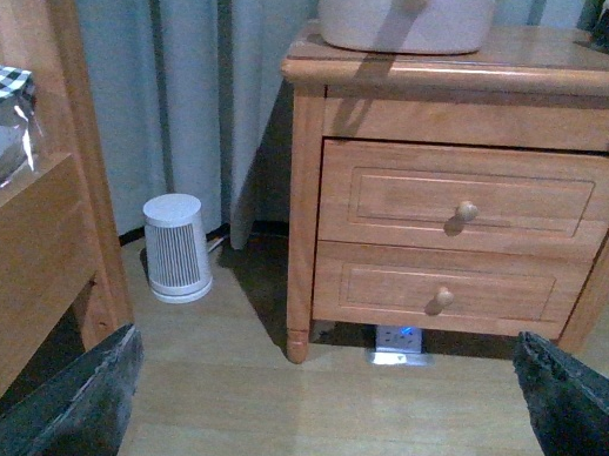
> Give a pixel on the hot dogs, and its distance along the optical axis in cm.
no hot dogs in this image
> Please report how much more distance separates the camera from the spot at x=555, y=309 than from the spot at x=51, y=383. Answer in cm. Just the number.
62.0
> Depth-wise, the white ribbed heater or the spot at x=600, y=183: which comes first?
spot at x=600, y=183
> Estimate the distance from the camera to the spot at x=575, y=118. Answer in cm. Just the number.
56.5
